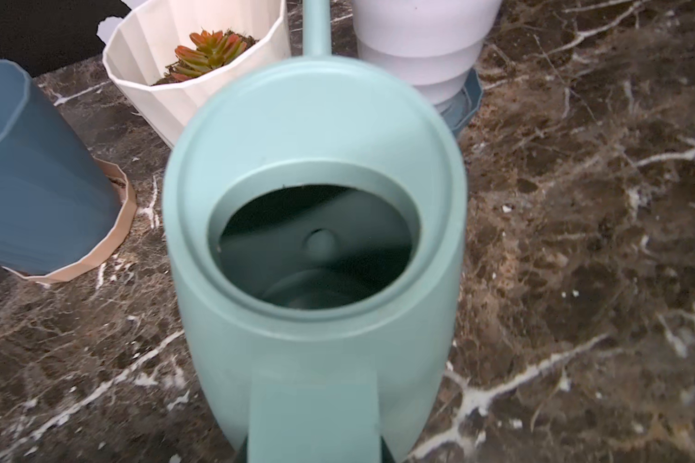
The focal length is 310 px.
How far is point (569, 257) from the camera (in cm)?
23.8
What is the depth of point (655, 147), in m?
0.27
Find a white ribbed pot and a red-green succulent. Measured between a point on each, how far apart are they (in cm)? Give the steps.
White ribbed pot: pixel (420, 37), depth ≈ 23.4 cm
Red-green succulent: pixel (219, 47), depth ≈ 24.4 cm
Offset in the image plane ≈ 15.4 cm
Depth offset = 24.4 − 23.4 = 1.0 cm
Straight-line distance = √(offset in the image plane² + depth offset²) = √(15.4² + 1.0²) = 15.4 cm
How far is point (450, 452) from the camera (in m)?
0.20
